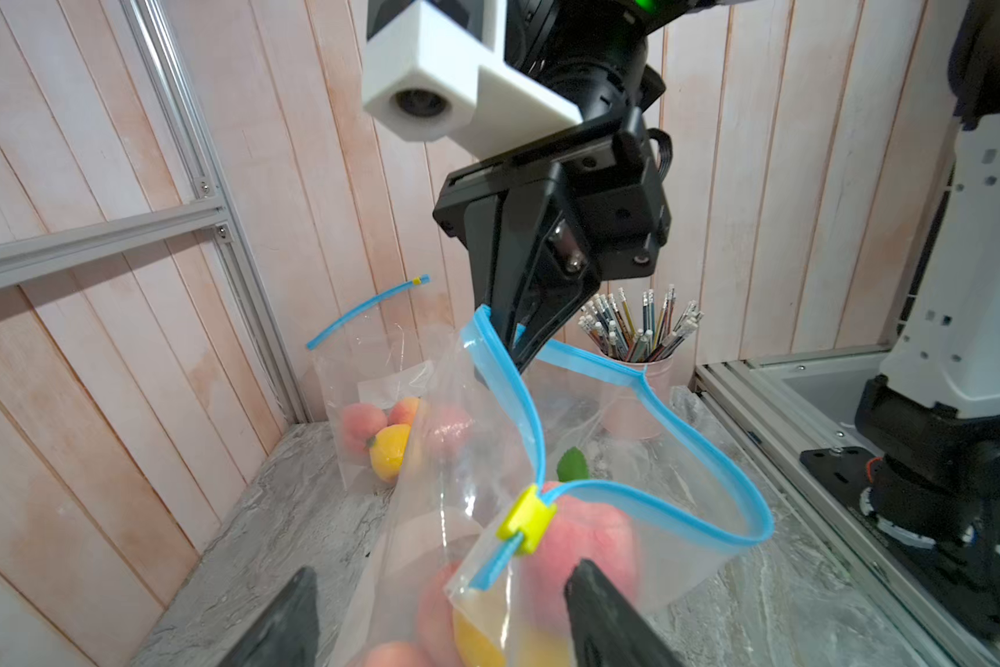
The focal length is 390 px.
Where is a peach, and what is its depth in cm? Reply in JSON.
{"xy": [360, 417], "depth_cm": 55.0}
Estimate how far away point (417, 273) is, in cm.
62.8
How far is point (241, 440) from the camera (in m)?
0.599
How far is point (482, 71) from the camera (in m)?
0.128
